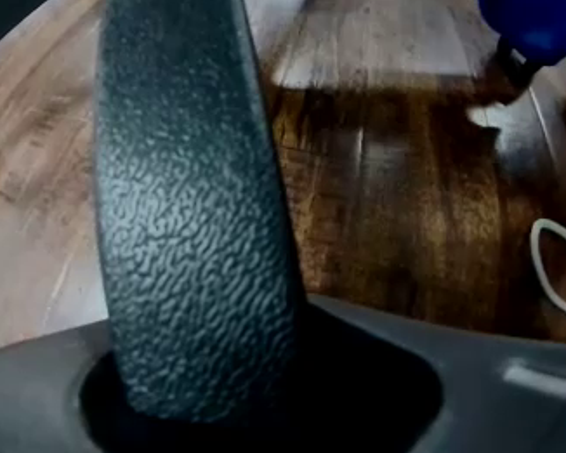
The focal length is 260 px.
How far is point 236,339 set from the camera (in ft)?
0.223

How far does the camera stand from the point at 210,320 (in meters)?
0.067

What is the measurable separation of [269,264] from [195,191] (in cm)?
2.8

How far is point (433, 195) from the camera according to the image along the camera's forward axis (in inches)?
6.03

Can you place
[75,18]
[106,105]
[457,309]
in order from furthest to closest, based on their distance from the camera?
[75,18] → [457,309] → [106,105]

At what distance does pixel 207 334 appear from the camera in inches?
2.63

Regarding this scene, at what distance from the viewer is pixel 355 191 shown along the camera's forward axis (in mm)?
154

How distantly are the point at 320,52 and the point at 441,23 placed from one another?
151mm

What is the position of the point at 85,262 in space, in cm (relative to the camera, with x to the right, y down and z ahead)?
(-12.5, 2.9, 14.5)

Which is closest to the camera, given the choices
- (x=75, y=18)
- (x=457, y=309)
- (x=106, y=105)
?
(x=106, y=105)

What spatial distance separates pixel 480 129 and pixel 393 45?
101mm

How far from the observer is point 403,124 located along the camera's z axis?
16.5 cm

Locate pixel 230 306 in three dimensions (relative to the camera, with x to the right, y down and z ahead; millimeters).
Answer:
(-13, 21, 68)

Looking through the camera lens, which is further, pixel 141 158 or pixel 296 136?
pixel 296 136

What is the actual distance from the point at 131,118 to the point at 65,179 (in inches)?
6.09

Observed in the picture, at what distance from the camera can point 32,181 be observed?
0.158 meters

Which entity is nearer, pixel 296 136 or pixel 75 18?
pixel 296 136

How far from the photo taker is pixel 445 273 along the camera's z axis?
141mm

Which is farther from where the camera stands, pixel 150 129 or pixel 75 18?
pixel 75 18

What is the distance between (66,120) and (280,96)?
19.1 cm

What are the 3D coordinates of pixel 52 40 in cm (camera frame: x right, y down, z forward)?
(-30.0, -22.8, 20.7)

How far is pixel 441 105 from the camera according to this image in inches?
6.65

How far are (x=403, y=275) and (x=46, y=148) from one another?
0.284 meters
